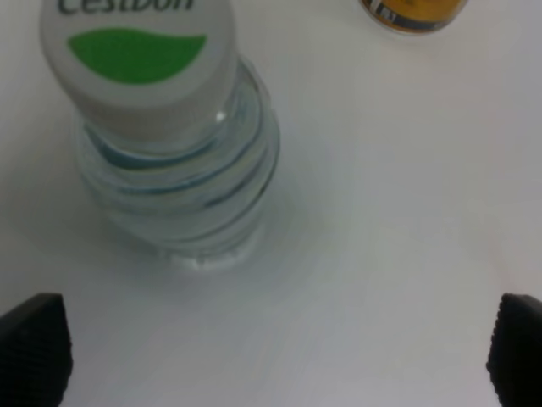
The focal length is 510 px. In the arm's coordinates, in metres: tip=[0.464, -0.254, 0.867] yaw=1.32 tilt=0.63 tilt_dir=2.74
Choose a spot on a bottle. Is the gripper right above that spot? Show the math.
Bottle: pixel (140, 58)
Where the gripper would land: (250, 331)
Offset right in the picture ≈ -0.029 m
Offset up in the picture ≈ 0.042 m
Picture right, in the arm's axes = (cos(yaw), sin(yaw)) = (cos(1.32), sin(1.32)) = (0.248, 0.969)
Picture up, in the arm's axes = (-sin(yaw), cos(yaw)) = (-0.969, 0.248)
Move = offset right × picture right + offset up × picture up = -0.029 × (0.248, 0.969) + 0.042 × (-0.969, 0.248) = (-0.048, -0.018) m
New position = tip + move = (0.464, -0.254) + (-0.048, -0.018) = (0.416, -0.272) m
Length of the move = √((-0.048)² + (-0.018)²) = 0.051 m
Lined up (within 0.02 m)? 0.051 ≥ 0.02, so no
